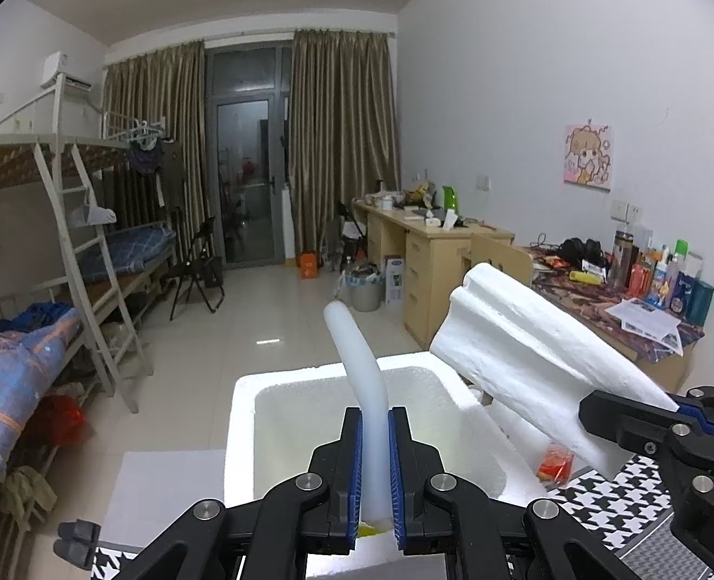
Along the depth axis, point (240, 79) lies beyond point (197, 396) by one hundred forty-six centimetres.
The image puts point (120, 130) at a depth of two hundred fifty-one centimetres.
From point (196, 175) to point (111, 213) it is one hundred ninety-seven centimetres.
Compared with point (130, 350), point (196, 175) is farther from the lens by one hundred fourteen centimetres.
